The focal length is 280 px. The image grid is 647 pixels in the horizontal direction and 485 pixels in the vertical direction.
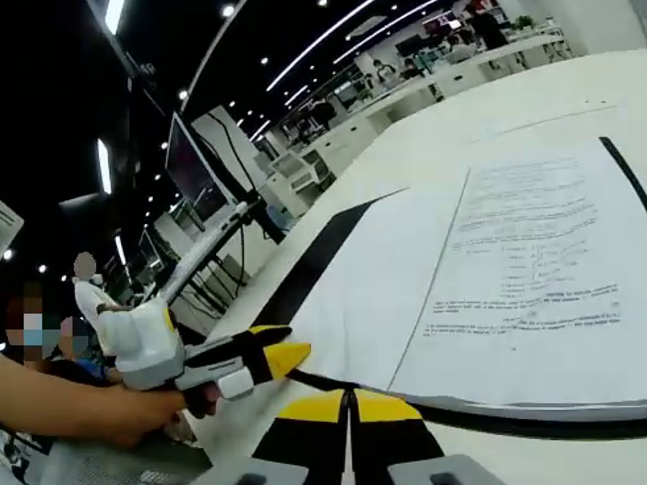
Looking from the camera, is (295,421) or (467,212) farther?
(467,212)

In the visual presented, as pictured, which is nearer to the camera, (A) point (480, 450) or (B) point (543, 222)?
(A) point (480, 450)

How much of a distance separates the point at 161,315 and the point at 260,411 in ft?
0.43

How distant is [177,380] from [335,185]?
0.66m

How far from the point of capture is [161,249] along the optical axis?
1295 mm

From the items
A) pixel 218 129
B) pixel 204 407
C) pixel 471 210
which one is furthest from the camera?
pixel 218 129

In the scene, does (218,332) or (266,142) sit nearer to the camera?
(218,332)

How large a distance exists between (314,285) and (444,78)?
2248 mm

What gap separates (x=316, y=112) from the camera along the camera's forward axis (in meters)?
4.73

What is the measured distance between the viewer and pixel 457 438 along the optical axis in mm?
108

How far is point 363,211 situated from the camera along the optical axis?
464 mm

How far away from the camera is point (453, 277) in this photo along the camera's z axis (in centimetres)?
19.6

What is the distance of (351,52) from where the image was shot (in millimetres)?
5141

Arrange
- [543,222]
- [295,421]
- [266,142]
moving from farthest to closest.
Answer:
[266,142], [543,222], [295,421]

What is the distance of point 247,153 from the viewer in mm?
4692

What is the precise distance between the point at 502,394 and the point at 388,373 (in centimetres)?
8.1

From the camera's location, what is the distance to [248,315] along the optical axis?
444 mm

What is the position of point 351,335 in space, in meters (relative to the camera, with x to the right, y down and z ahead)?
(0.023, 0.079, 0.227)

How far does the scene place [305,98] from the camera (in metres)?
5.47

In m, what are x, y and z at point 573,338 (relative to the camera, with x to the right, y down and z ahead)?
(0.129, 0.045, 0.093)

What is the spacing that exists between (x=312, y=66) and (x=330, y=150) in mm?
3725

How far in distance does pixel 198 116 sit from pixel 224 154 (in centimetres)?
106.4

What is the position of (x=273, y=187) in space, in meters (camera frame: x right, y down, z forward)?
(-0.687, -0.755, 3.727)
